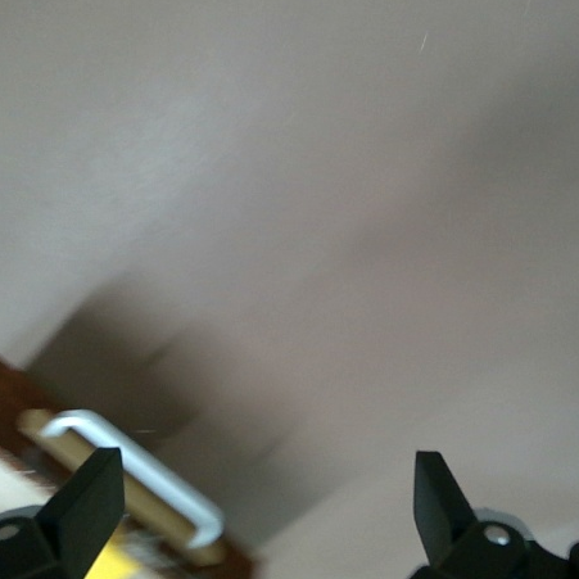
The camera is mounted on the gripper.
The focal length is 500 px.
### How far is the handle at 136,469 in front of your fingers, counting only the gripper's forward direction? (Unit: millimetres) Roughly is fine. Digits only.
228

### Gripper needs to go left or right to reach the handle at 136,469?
left

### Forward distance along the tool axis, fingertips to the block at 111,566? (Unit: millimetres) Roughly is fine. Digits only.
240

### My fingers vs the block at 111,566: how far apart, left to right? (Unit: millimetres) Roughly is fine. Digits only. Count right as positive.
-156

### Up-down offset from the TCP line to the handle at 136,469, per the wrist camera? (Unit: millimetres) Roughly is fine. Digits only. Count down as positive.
+119

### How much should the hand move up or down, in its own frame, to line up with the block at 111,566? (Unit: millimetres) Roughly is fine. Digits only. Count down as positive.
+215

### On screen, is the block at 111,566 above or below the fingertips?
below

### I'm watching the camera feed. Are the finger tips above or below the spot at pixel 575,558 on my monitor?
above

